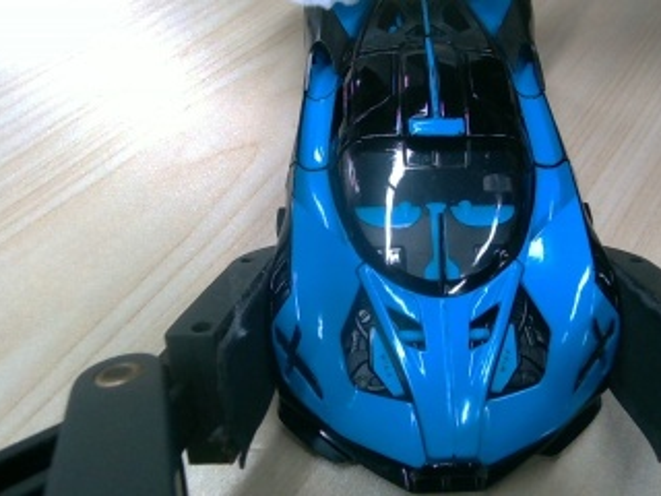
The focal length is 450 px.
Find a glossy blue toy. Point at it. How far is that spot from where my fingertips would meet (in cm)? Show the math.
Where the fingertips would meet: at (431, 278), depth ≈ 11.4 cm
Glossy blue toy: at (445, 294), depth ≈ 7.7 cm
Ahead = object depth − fingertip depth = 7.7 − 11.4 = -3.7 cm
Right of the fingertips ≈ -0.1 cm
Down from the fingertips ≈ 0.0 cm
Straight-line distance = √(ahead² + right² + down²) = √((-3.7)² + (-0.1)² + 0.0²) = 3.7 cm
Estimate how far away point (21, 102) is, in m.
0.145
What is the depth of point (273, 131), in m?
0.139
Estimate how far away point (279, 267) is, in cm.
7.9
